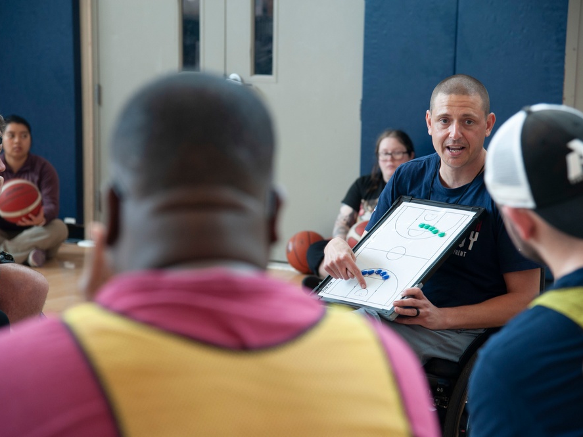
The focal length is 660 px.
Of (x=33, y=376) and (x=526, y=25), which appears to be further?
(x=526, y=25)

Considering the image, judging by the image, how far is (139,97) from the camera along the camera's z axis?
0.70m

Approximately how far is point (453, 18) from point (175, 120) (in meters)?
4.33

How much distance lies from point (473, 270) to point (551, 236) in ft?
3.70

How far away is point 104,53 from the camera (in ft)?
19.0

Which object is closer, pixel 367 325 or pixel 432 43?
pixel 367 325

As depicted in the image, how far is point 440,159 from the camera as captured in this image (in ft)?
8.01

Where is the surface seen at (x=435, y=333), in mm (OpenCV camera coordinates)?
(481, 385, 2209)

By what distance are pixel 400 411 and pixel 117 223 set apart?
385 mm

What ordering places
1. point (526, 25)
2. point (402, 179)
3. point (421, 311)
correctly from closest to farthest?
point (421, 311)
point (402, 179)
point (526, 25)

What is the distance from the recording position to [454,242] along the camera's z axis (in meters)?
2.13

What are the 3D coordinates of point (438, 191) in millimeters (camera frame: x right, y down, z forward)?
(529, -97, 2384)

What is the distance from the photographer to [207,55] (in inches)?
216

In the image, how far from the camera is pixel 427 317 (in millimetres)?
2113

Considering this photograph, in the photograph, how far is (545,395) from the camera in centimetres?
104

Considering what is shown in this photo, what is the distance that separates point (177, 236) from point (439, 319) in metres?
1.61

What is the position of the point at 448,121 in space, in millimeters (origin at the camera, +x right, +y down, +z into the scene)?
(561, -347, 2357)

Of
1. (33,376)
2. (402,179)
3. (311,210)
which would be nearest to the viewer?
(33,376)

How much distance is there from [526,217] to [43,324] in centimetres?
81

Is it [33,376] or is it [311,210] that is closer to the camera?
[33,376]

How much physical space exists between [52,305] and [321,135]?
93.6 inches

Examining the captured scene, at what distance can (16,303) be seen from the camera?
2.42 meters

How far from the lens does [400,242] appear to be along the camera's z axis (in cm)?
231
